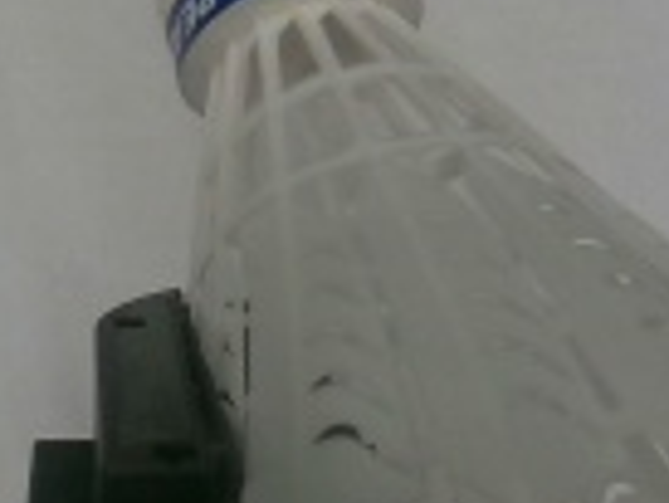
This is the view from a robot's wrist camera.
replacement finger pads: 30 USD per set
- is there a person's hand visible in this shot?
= No, there's no hand in view.
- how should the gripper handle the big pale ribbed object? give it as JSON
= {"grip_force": "light", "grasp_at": "firm banded end", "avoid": "crushing the thin skirt"}
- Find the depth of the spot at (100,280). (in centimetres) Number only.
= 18.1
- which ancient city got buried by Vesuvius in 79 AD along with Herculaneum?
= Pompeii was buried in that eruption.
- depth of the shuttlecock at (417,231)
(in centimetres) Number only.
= 7.9
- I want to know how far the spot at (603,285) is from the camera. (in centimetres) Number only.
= 7.8
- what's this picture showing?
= A blurry close-up of a white shuttlecock with a blue band, next to a dark gripper finger on a plain grey background.
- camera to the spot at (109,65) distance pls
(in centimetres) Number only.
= 19.2
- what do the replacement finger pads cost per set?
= 30 USD
